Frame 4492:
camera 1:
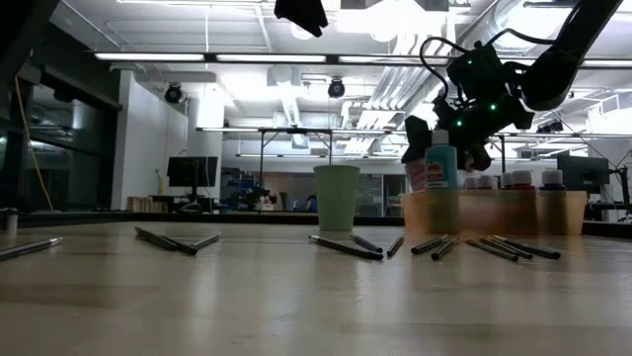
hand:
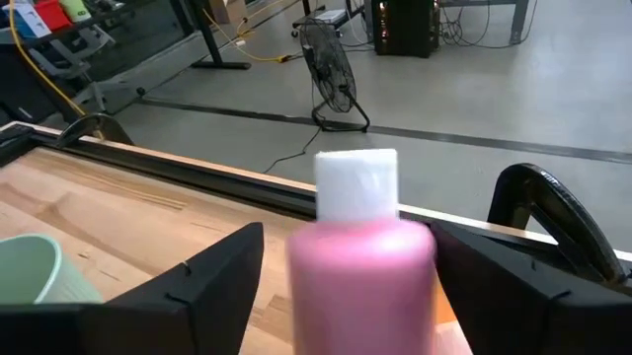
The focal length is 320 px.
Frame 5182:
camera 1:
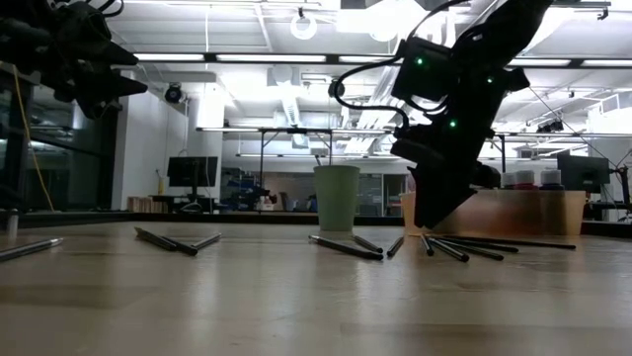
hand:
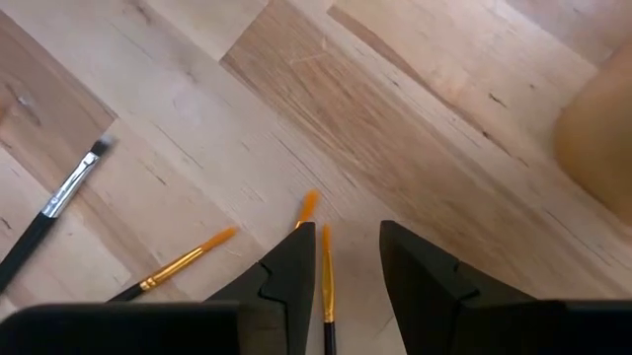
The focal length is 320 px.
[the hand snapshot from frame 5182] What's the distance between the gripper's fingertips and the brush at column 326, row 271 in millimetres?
23 mm.
